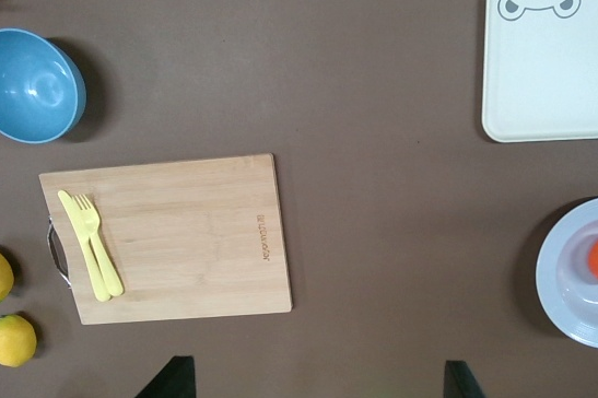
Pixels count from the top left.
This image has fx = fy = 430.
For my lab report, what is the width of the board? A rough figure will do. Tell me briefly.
My estimate is 24 centimetres.
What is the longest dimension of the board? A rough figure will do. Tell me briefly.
My estimate is 35 centimetres.
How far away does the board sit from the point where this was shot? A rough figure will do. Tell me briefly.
About 61 centimetres.
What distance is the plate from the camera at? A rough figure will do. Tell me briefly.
Around 63 centimetres.
